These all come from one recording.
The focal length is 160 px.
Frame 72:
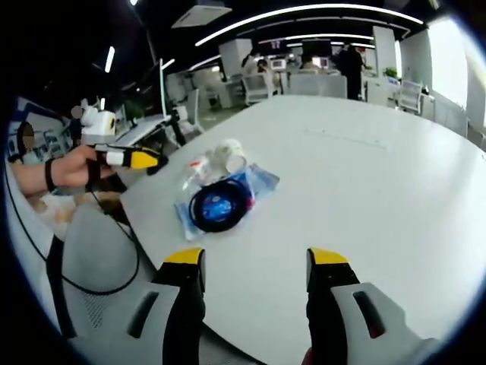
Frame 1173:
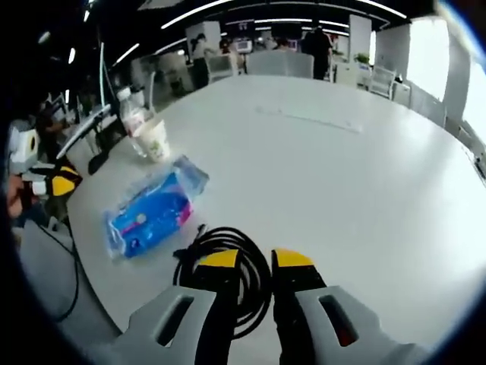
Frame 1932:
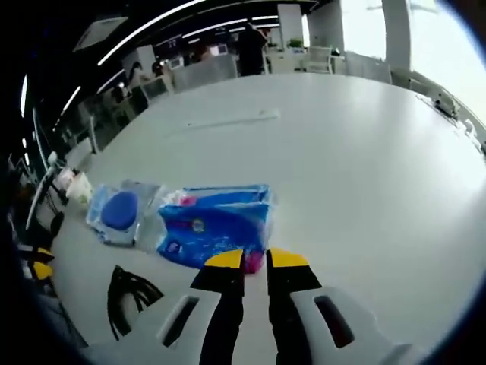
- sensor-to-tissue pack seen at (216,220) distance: 17 cm.
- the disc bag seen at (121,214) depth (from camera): 20 cm.
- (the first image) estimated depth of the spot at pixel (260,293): 18 cm.
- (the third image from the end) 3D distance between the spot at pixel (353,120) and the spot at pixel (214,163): 58 cm.
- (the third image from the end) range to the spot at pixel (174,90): 378 cm.
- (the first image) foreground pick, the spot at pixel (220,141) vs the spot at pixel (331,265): The spot at pixel (331,265).
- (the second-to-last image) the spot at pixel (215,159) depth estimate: 30 cm.
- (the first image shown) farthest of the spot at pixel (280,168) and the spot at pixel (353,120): The spot at pixel (353,120).
